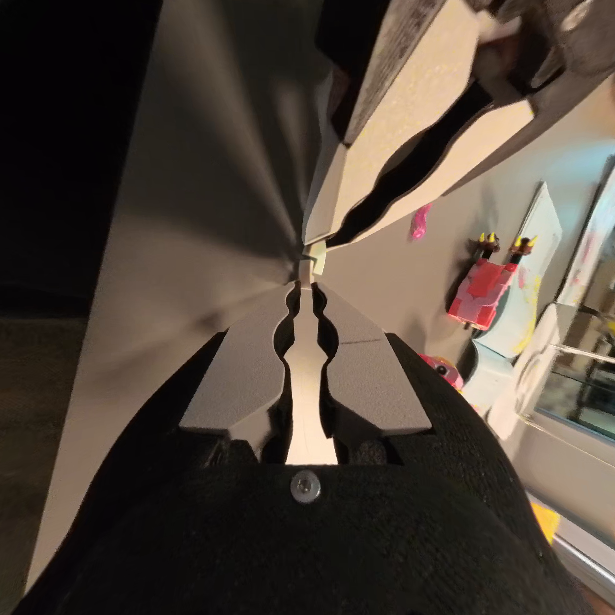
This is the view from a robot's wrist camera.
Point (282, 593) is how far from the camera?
3.8 cm.
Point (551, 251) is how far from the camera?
35.9 cm.
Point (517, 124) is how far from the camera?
9.7 cm.
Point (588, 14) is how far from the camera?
6.8 cm.
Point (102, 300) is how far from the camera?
10.8 cm.
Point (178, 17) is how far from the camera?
9.8 cm.
